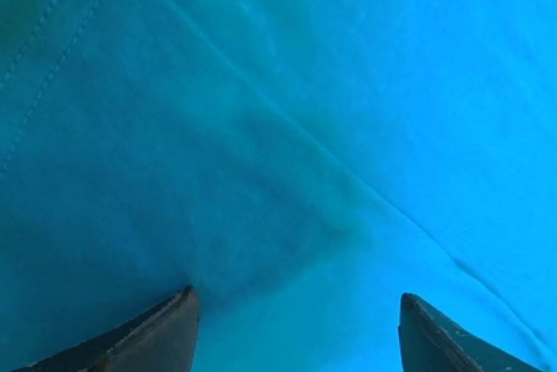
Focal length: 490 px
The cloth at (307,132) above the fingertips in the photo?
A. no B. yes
B

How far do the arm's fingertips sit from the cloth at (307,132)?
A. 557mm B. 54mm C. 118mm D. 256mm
B

